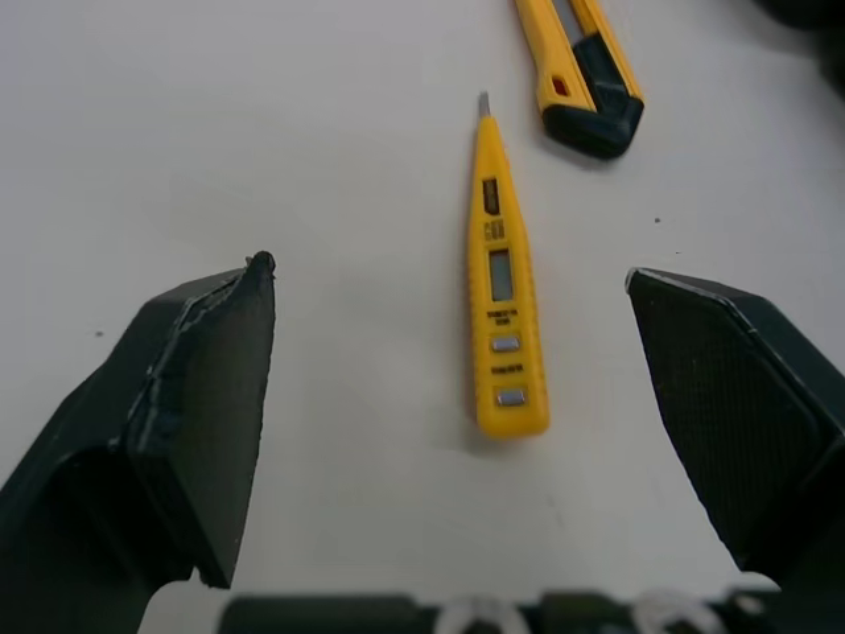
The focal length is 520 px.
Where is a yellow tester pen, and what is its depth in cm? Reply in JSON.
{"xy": [511, 402], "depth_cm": 14.2}
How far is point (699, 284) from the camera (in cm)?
8.1
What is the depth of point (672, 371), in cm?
8.4
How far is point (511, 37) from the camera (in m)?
0.233
